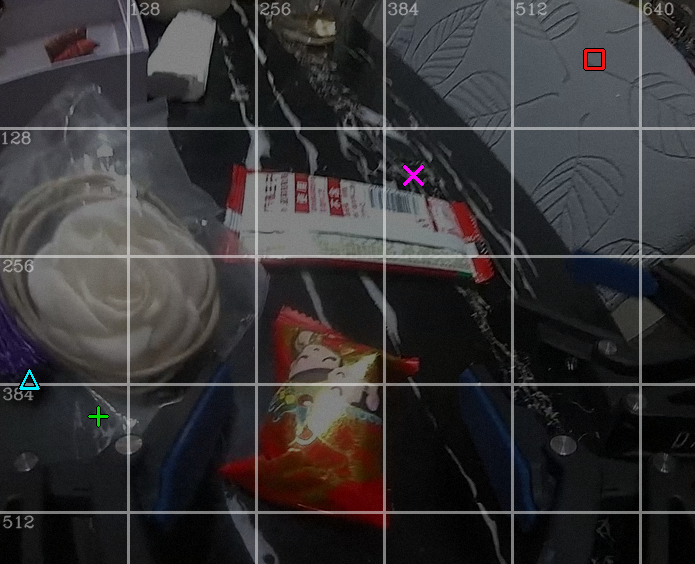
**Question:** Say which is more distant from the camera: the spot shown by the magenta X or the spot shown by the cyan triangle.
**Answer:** spot shown by the magenta X

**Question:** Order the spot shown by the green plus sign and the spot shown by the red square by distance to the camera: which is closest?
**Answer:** spot shown by the green plus sign

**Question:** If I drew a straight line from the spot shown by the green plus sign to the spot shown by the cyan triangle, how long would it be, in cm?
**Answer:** 2.9

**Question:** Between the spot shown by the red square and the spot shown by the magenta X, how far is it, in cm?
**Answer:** 25.5

